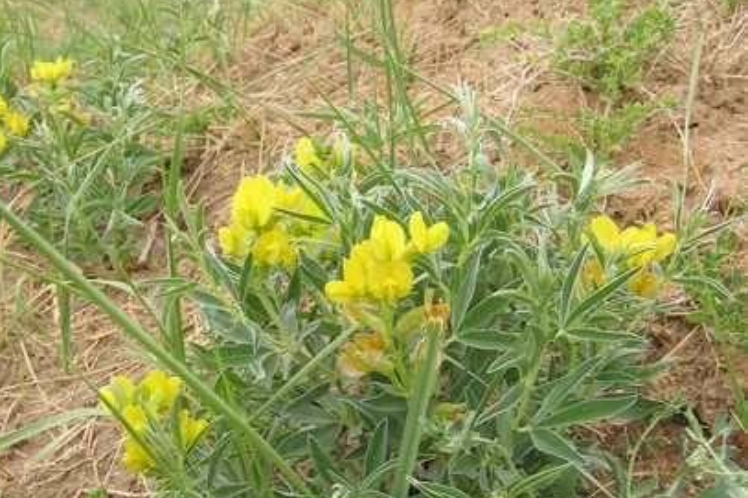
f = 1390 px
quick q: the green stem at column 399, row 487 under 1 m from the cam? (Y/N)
Y

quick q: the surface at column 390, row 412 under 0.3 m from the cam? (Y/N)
N

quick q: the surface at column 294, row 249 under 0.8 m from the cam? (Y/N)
Y

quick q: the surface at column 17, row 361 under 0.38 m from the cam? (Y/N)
N

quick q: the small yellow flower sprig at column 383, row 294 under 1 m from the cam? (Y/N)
Y

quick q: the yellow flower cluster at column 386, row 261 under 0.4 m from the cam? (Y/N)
N

